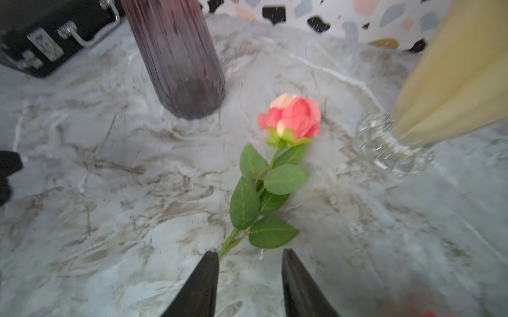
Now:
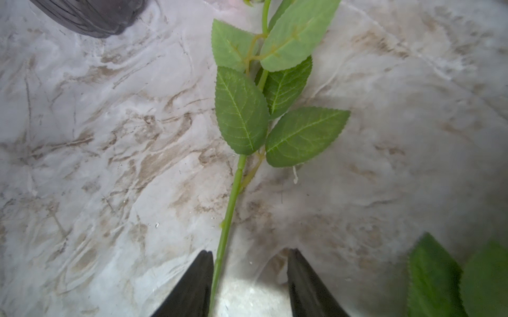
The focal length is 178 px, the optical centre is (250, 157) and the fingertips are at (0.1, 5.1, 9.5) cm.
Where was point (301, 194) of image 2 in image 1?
[261, 268]
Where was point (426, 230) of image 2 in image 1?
out of view
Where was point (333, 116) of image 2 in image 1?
[290, 229]
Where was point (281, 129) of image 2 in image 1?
[262, 223]
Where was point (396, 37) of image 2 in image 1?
[335, 199]
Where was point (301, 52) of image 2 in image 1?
[284, 190]
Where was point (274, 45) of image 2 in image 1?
[273, 177]
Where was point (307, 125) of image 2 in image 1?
[276, 228]
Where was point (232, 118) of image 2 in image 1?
[238, 206]
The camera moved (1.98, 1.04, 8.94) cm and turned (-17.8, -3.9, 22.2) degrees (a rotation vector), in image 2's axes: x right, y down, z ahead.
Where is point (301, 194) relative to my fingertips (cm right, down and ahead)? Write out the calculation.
Same point in image 1: (261, 268)
Lens distortion: small
Without the rotation = (261, 268) rotated by (17.8, 3.9, -22.2) degrees = (298, 191)
Disparity in x = 298 - 301 = -3 px, too small to triangulate
Estimated depth ≈ 11.7 cm
Right of the camera = (x - centre x) * depth / focal length = (301 - 250) * 11.7 / 178 = 3.4 cm
Down from the camera = (y - centre y) * depth / focal length = (194 - 157) * 11.7 / 178 = 2.4 cm
Offset = (right, down, depth) - fingertips = (3.4, 2.4, 11.7) - (0.1, 5.1, 9.5) = (3.3, -2.7, 2.2) cm
Between the fingers? no
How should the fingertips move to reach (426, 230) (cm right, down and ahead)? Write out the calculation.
Same point in image 1: out of view, so can't triangulate
Estimated depth ≈ 10.0 cm
Right of the camera ≈ 9.9 cm
Down from the camera ≈ 3.8 cm
Offset = (right, down, depth) - fingertips = (9.9, 3.8, 10.0) - (0.1, 5.1, 9.5) = (9.8, -1.3, 0.5) cm
Between the fingers? no
